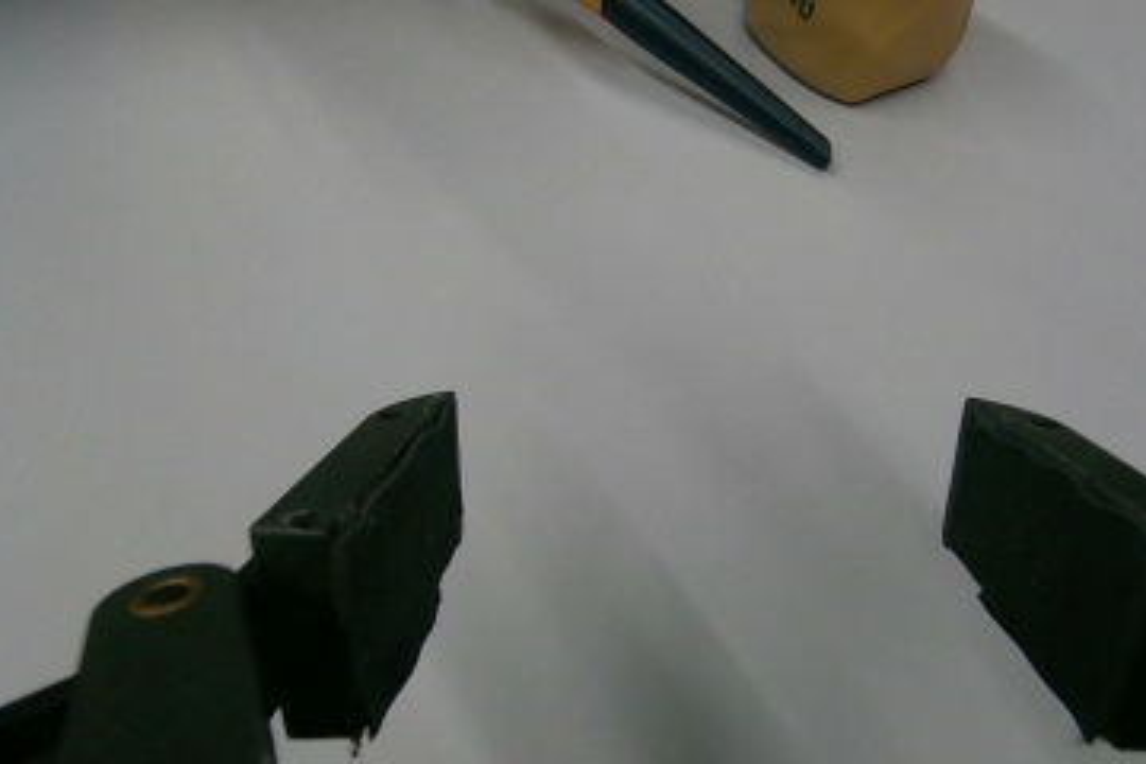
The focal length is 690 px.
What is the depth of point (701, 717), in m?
0.139
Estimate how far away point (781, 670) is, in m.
0.145
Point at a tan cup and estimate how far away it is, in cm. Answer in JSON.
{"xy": [857, 49], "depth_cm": 23.5}
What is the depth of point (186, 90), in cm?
25.0
